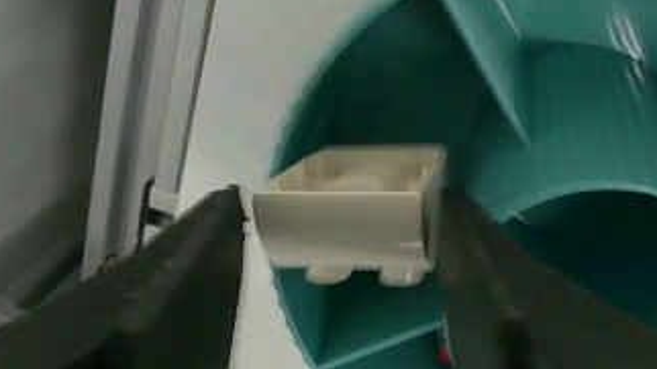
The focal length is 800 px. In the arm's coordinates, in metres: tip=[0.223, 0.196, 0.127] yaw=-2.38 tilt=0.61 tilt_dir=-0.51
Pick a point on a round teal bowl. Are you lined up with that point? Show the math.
Round teal bowl: pixel (633, 78)
Where the gripper would land if it went straight down: (338, 210)
Offset right in the image: about 0.060 m
Offset up in the image: about 0.008 m
Image right, in the arm's axes = (cos(yaw), sin(yaw)) = (cos(-2.38), sin(-2.38)) = (-0.724, -0.690)
Image up, in the arm's axes = (-sin(yaw), cos(yaw)) = (0.690, -0.724)
Move = offset right * image right + offset up * image up = 0.060 * (-0.724, -0.690) + 0.008 * (0.690, -0.724) = (-0.038, -0.047) m
Goal = tip + move = (0.223, 0.196) + (-0.038, -0.047) = (0.185, 0.149) m
Distance to move = sqrt((-0.038)^2 + (-0.047)^2) = 0.060 m
Lined up (within 0.02 m)? 0.060 >= 0.02, so no
